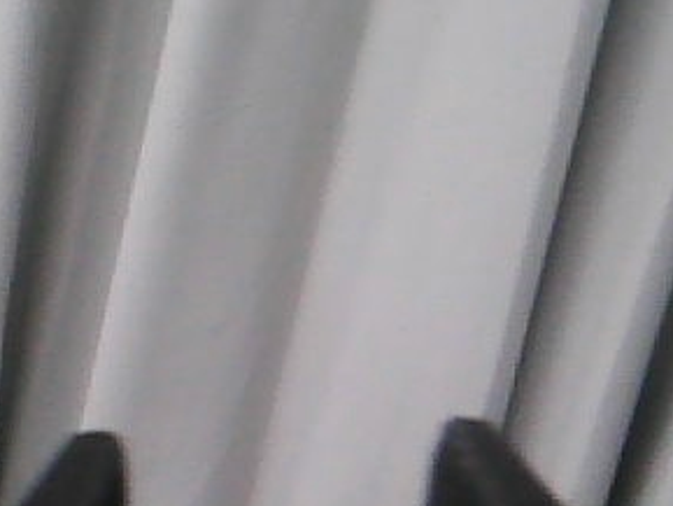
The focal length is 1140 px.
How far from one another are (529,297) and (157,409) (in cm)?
22.5

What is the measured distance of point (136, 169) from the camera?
622mm

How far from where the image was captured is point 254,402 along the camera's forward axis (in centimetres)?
69.1

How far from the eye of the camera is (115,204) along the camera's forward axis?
2.145 ft

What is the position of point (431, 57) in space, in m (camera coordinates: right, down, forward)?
(0.052, -0.107, 0.618)

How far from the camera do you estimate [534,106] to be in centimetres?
60.0

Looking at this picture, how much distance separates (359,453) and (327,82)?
0.22 metres

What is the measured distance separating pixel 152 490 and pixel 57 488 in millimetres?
609

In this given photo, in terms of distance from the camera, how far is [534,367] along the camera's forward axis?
665 millimetres

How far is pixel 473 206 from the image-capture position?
627mm

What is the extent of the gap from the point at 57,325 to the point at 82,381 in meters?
0.04

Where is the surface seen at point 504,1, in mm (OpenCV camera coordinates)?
(88, -132, 595)

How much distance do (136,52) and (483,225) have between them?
21.6 cm

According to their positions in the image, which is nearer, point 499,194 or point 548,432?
point 499,194

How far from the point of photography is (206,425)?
0.68 meters

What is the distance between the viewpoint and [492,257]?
62.9 centimetres

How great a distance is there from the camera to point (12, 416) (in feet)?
2.29

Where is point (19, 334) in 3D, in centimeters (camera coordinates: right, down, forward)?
(-18.9, 4.9, 67.8)

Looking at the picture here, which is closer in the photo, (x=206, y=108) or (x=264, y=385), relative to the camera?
(x=206, y=108)

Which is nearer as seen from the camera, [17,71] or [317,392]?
[17,71]

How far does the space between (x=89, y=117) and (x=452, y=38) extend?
0.693ft
